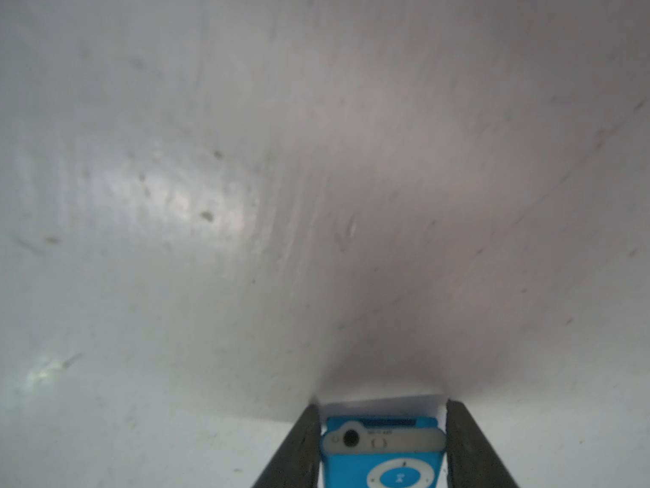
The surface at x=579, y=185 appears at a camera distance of 6.4 cm.
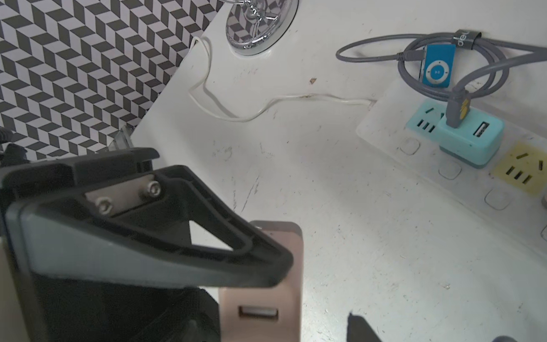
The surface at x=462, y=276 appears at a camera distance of 26.8 cm.
